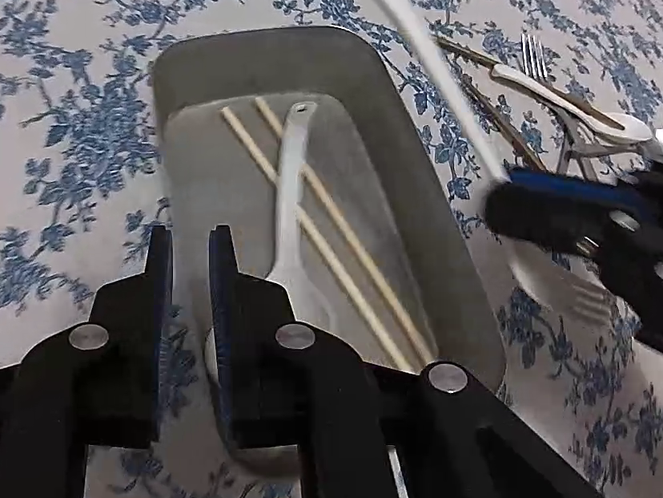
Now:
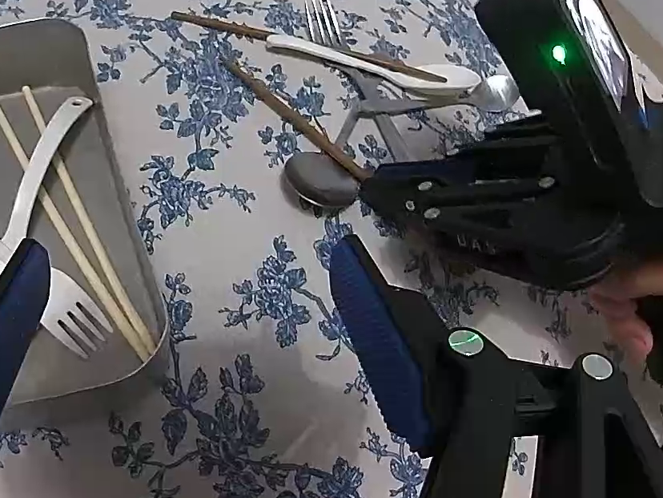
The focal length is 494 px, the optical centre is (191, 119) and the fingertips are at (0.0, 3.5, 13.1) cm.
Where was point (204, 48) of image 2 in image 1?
[439, 68]
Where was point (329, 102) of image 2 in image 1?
[545, 139]
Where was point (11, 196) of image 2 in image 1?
[274, 214]
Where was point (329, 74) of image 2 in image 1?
[541, 111]
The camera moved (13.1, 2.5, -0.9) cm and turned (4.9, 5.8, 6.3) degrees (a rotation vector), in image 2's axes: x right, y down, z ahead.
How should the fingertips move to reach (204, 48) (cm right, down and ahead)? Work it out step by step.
In image 1: (439, 68)
Lens distortion: too large to triangulate
Depth by eye: about 34.6 cm
Right of the camera = (x - centre x) * depth / focal length = (204 - 191) * 34.6 / 494 = 0.9 cm
Down from the camera = (y - centre y) * depth / focal length = (48 - 119) * 34.6 / 494 = -5.0 cm
Offset = (right, down, depth) - fingertips = (0.9, -5.0, 34.6) - (0.0, 3.5, 13.1) = (0.9, -8.5, 21.5) cm
Between the fingers? no
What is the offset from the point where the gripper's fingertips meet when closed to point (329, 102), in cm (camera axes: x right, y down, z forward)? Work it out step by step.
In image 1: (545, 139)
Lens distortion: too large to triangulate
Depth by eye: about 31.4 cm
Right of the camera: about 9.0 cm
Down from the camera: about -1.1 cm
Offset = (right, down, depth) - fingertips = (9.0, -1.1, 31.4) - (0.0, 3.5, 13.1) = (9.0, -4.6, 18.3) cm
Between the fingers? no
